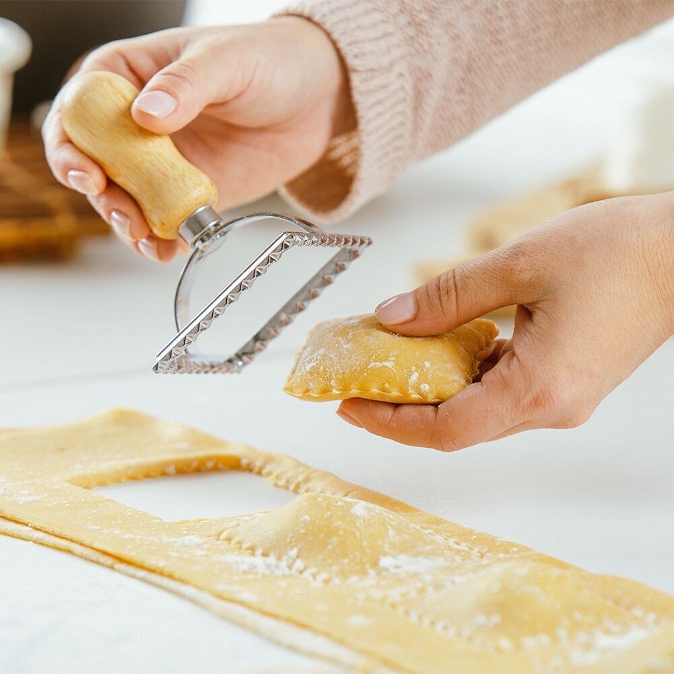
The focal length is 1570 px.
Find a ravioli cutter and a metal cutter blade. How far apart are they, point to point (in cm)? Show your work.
Ravioli cutter: pixel (188, 220), depth ≈ 50.3 cm
Metal cutter blade: pixel (243, 281), depth ≈ 47.7 cm
Offset across the image ≈ 2.8 cm
Depth offset = 50.3 - 47.7 = 2.6 cm
Straight-line distance = sqrt(offset across the image^2 + depth offset^2) = sqrt(2.8^2 + 2.6^2) = 3.8 cm
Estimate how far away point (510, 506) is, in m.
0.503
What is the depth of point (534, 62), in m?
0.656
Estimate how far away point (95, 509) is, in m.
0.483
